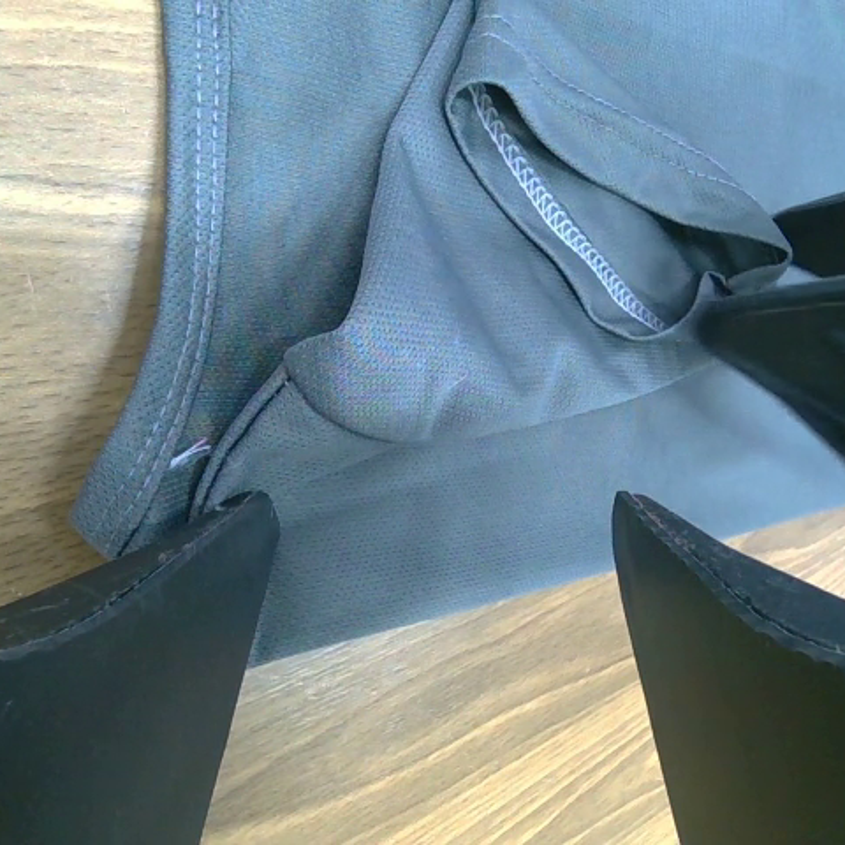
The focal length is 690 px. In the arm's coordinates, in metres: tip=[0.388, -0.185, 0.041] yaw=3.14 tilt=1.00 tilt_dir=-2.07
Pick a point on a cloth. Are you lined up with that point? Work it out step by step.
Cloth: at (456, 219)
Spot straight below the gripper: (381, 493)
Gap right in the image ≈ 0.019 m
Gap up in the image ≈ 0.068 m
Image right, in the arm's axes = (cos(yaw), sin(yaw)) = (cos(3.14), sin(3.14)) = (-1.000, 0.002)
Image up, in the arm's axes = (-sin(yaw), cos(yaw)) = (-0.002, -1.000)
Move = gap right · image right + gap up · image up = 0.019 · (-1.000, 0.002) + 0.068 · (-0.002, -1.000) = (-0.019, -0.068) m
Target = tip + move = (0.388, -0.185) + (-0.019, -0.068) = (0.369, -0.253) m
Length of the move = √((-0.019)² + (-0.068)²) = 0.071 m
Lined up (within 0.02 m)? 0.071 ≥ 0.02, so no
